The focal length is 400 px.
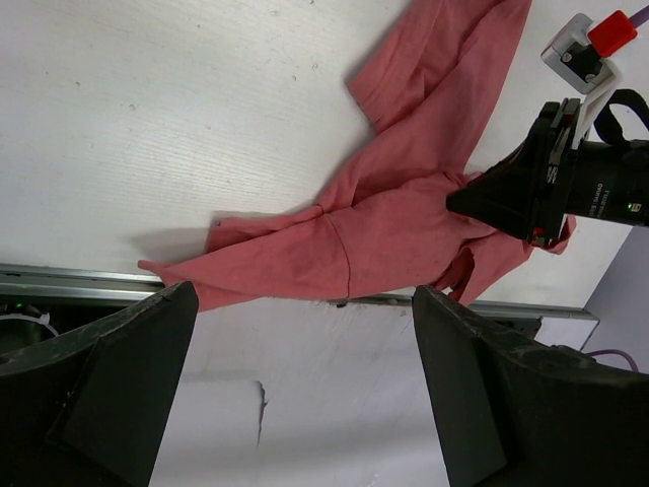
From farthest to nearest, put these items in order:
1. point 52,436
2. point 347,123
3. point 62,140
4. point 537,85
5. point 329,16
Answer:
point 537,85
point 347,123
point 329,16
point 62,140
point 52,436

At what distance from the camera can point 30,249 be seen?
291 millimetres

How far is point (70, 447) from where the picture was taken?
0.08 meters

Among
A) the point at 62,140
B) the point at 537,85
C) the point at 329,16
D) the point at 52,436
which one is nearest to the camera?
the point at 52,436

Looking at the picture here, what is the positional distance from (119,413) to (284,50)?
286 mm

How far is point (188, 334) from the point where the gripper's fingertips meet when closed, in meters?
0.04

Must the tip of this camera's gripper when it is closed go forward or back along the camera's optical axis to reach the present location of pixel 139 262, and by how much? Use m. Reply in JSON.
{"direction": "forward", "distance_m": 0.161}

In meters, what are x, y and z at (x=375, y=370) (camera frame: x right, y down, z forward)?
(0.079, 0.166, 0.534)

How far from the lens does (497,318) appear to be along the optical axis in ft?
1.93

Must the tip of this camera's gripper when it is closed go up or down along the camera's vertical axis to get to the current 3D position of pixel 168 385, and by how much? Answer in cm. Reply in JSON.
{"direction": "down", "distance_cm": 2.7}

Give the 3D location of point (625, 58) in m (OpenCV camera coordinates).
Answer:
(0.365, -0.224, 0.467)

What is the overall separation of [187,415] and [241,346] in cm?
10.8

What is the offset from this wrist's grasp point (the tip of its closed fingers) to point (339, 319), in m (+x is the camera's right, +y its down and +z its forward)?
(0.031, 0.065, 0.304)

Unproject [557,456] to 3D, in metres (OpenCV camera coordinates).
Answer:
(0.038, 0.033, 0.063)

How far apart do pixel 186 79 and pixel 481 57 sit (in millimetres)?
260

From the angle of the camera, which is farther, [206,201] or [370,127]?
[370,127]

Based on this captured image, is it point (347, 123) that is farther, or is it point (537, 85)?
point (537, 85)

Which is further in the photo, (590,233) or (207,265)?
(590,233)

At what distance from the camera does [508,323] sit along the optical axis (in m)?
0.61

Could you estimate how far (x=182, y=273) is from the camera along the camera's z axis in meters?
0.31

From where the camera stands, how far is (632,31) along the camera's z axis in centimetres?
23.8

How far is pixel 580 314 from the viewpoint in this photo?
72.5 cm

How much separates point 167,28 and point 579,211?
0.32m

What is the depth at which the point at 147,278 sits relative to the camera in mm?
340

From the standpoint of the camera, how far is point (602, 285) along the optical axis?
0.74 m

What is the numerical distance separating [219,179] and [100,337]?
9.90 inches

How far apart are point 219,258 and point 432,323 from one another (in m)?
0.23
